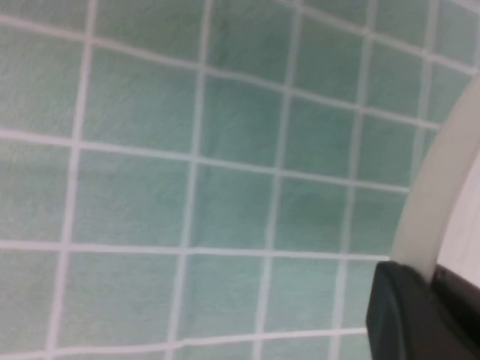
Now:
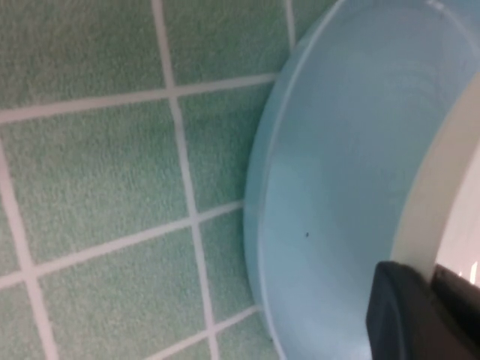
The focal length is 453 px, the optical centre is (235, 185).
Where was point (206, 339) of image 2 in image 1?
hidden
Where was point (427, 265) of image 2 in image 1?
moved
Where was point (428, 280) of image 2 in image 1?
on the gripper
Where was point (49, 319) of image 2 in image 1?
hidden
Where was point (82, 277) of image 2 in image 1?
hidden
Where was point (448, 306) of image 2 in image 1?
on the gripper
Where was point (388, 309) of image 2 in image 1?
on the gripper
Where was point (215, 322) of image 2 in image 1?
hidden
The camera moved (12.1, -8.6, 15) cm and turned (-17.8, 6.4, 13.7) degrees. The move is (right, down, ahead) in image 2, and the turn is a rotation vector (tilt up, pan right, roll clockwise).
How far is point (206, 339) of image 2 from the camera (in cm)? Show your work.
In image 1: hidden, so can't triangulate
Depth ≈ 14.5 cm
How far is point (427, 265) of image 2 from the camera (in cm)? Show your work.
In image 1: it moved, so can't triangulate
Depth ≈ 10.0 cm
